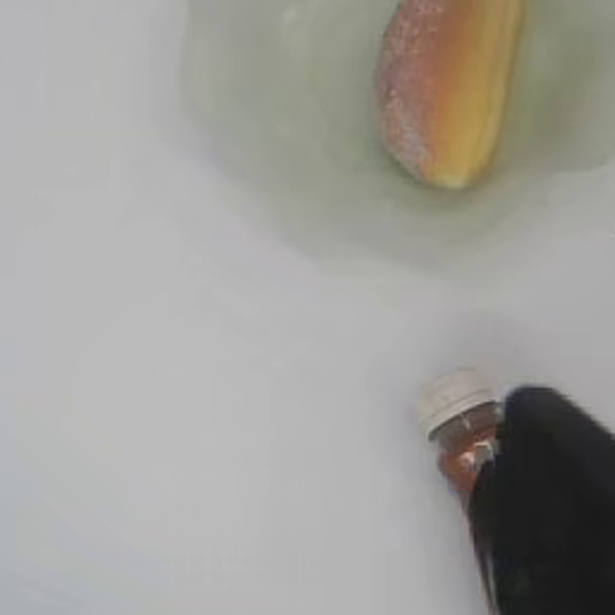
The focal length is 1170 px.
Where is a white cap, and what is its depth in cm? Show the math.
Pixel: (465, 388)
Edge pixels: (420, 413), (484, 380)
Size in pixels = sqrt((484 - 420)^2 + (413 - 380)^2) = 72 px
Physical size: about 3.0 cm
Distance from the camera = focal length * physical size / size in pixels = 1170 * 3.0 / 72 = 48.8 cm
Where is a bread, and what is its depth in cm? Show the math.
Pixel: (453, 29)
Edge pixels: (382, 56), (508, 81)
Size in pixels = sqrt((508 - 382)^2 + (81 - 56)^2) = 128 px
Physical size: about 5.8 cm
Distance from the camera = focal length * physical size / size in pixels = 1170 * 5.8 / 128 = 53.0 cm
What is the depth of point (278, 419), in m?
0.534
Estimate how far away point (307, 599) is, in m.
0.501
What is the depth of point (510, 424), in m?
0.111
